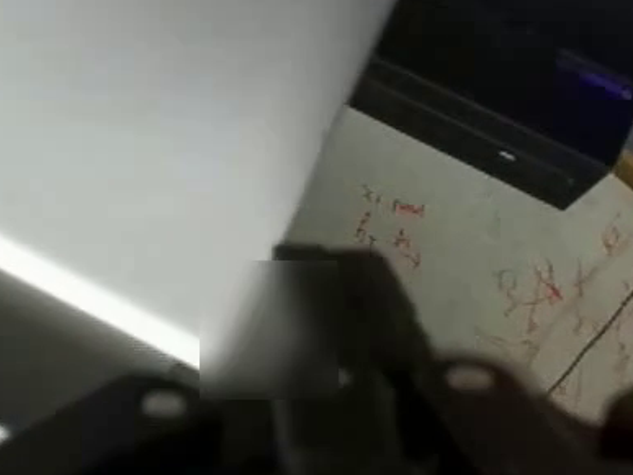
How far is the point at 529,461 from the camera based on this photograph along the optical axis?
4.53 inches

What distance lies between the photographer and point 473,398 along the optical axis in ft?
0.431

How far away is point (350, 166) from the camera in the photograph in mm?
1690

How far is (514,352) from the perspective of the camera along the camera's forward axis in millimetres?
1968

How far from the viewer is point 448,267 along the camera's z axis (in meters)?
1.837

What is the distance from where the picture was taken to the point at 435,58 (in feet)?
2.849

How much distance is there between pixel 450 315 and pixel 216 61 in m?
1.694

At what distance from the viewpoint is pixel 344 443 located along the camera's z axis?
0.117m

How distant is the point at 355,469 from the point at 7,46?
0.301 feet

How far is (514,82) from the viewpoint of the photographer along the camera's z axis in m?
0.871

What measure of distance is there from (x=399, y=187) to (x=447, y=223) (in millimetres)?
112

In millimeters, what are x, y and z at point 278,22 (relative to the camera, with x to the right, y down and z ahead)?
(-6, -34, 192)

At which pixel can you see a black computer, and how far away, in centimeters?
(498, 53), 87.4 centimeters

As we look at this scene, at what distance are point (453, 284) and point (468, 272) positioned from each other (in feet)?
0.103

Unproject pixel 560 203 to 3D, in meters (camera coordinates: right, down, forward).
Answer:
(0.175, -0.025, 0.940)
